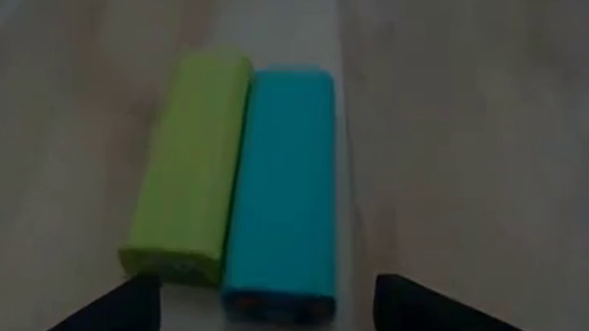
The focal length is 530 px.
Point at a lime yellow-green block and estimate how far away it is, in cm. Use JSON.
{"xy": [173, 247], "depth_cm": 12.1}
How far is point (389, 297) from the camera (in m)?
0.099
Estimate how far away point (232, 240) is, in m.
0.122
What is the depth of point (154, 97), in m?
0.175
